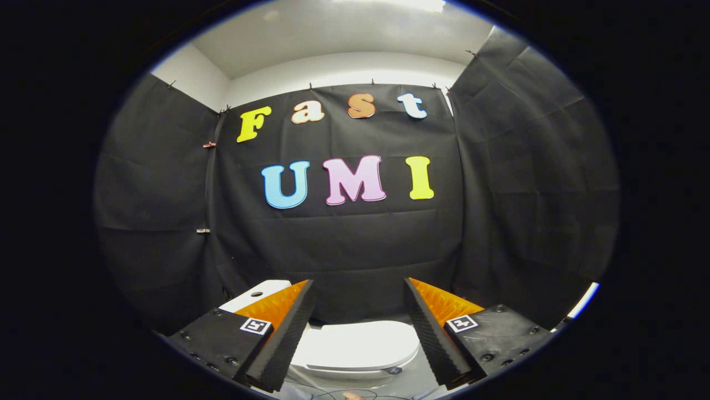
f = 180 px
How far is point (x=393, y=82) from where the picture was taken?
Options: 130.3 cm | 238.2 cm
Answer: 130.3 cm
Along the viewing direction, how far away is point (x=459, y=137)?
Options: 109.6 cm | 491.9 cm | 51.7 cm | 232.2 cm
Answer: 109.6 cm
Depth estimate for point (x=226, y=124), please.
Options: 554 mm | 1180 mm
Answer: 1180 mm
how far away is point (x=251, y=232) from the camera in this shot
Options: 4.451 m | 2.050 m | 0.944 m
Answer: 0.944 m
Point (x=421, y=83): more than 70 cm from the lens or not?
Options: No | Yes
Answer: Yes
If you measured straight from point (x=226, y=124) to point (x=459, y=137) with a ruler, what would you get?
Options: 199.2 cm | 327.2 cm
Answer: 199.2 cm
